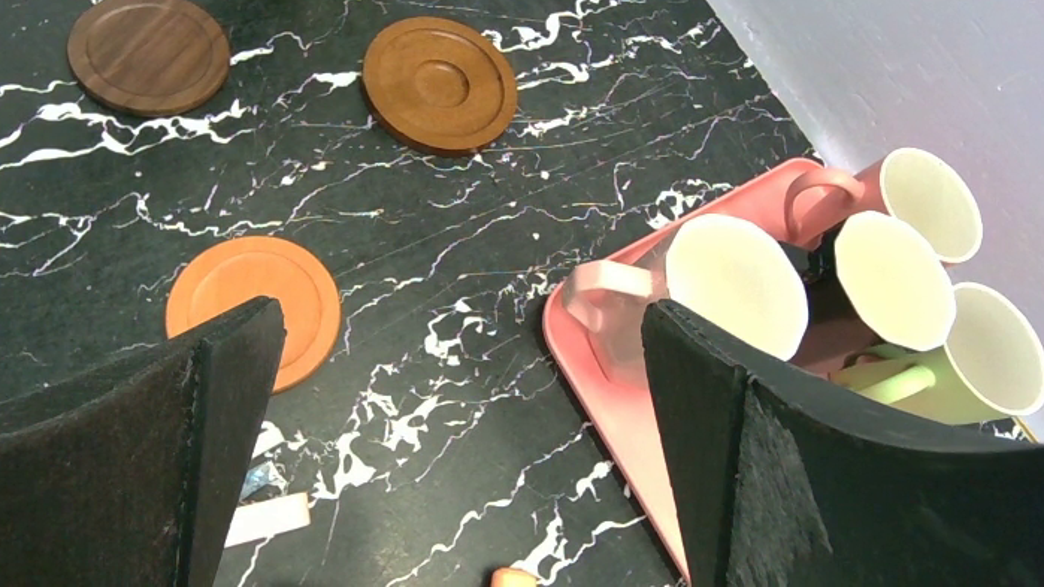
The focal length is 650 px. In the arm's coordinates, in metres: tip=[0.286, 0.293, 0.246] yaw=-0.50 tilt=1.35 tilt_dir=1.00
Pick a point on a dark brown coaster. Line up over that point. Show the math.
Dark brown coaster: at (150, 57)
Going straight down, the gripper lands at: (347, 454)
Error right in the image ≈ -0.139 m
Error up in the image ≈ 0.224 m
Image right, in the arm's axes = (cos(yaw), sin(yaw)) = (cos(-0.50), sin(-0.50)) = (0.878, -0.479)
Image up, in the arm's axes = (-sin(yaw), cos(yaw)) = (0.479, 0.878)
Move = error right × image right + error up × image up = -0.139 × (0.878, -0.479) + 0.224 × (0.479, 0.878) = (-0.015, 0.263) m
New position = tip + move = (0.286, 0.293) + (-0.015, 0.263) = (0.271, 0.556) m
Length of the move = √((-0.015)² + 0.263²) = 0.263 m
Lined up to begin with (within 0.02 m)? 0.263 ≥ 0.02, so no
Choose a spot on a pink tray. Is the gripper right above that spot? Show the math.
Pink tray: at (616, 404)
Going straight down, the gripper lands at: (347, 454)
Error right in the image ≈ 0.160 m
Error up in the image ≈ 0.034 m
Image right, in the arm's axes = (cos(yaw), sin(yaw)) = (cos(-0.50), sin(-0.50)) = (0.878, -0.479)
Image up, in the arm's axes = (-sin(yaw), cos(yaw)) = (0.479, 0.878)
Move = error right × image right + error up × image up = 0.160 × (0.878, -0.479) + 0.034 × (0.479, 0.878) = (0.157, -0.047) m
New position = tip + move = (0.286, 0.293) + (0.157, -0.047) = (0.443, 0.246) m
Length of the move = √(0.157² + (-0.047)²) = 0.164 m
Lined up (within 0.02 m)? 0.164 ≥ 0.02, so no
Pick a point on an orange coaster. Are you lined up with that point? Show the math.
Orange coaster: at (251, 266)
Going straight down, the gripper lands at: (347, 454)
Error right in the image ≈ -0.061 m
Error up in the image ≈ 0.098 m
Image right, in the arm's axes = (cos(yaw), sin(yaw)) = (cos(-0.50), sin(-0.50)) = (0.878, -0.479)
Image up, in the arm's axes = (-sin(yaw), cos(yaw)) = (0.479, 0.878)
Move = error right × image right + error up × image up = -0.061 × (0.878, -0.479) + 0.098 × (0.479, 0.878) = (-0.007, 0.115) m
New position = tip + move = (0.286, 0.293) + (-0.007, 0.115) = (0.279, 0.408) m
Length of the move = √((-0.007)² + 0.115²) = 0.115 m
Lined up (within 0.02 m)? 0.115 ≥ 0.02, so no
